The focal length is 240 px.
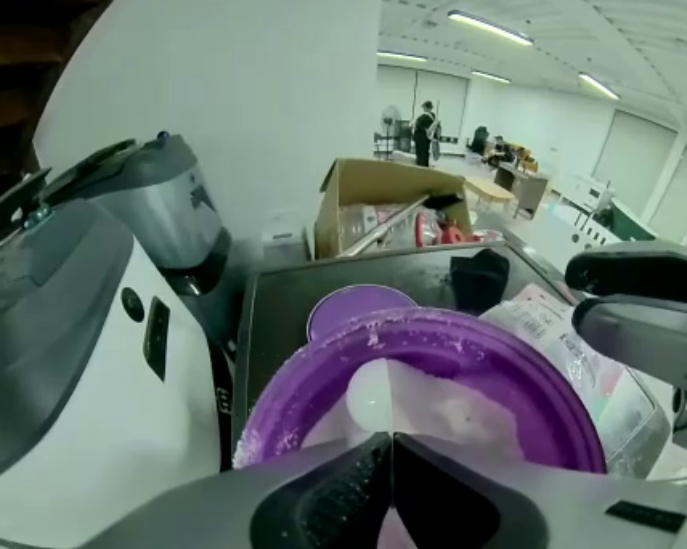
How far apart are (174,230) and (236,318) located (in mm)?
459

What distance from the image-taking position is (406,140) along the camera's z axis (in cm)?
511.6

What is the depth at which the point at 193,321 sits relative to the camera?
544mm

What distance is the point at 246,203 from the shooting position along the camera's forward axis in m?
1.225

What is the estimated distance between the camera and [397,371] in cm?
15.1

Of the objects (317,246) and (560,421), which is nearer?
(560,421)

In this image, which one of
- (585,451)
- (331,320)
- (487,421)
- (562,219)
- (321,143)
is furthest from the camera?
(562,219)

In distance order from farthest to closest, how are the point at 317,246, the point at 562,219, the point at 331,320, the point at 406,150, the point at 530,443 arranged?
the point at 406,150, the point at 562,219, the point at 317,246, the point at 331,320, the point at 530,443

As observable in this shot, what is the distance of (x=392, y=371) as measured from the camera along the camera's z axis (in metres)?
0.149

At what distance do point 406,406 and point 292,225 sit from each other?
0.918 meters

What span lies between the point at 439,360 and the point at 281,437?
11.1 centimetres

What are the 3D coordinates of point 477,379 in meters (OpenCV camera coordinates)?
(0.090, 0.071, 0.139)

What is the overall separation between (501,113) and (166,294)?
6835mm

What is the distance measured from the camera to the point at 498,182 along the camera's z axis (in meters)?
3.449

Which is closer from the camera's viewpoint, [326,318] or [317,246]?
[326,318]

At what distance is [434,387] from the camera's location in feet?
0.489

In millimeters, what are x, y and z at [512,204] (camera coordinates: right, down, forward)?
(2588, -1194, 3242)

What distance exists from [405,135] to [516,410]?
600.1cm

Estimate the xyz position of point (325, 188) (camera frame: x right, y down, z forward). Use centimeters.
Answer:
(-7.2, -31.7, 90.0)

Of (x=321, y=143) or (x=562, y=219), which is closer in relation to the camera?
(x=321, y=143)

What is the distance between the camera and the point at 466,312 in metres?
0.346

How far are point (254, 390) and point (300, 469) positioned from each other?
236 millimetres

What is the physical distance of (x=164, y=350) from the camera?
1.120 ft
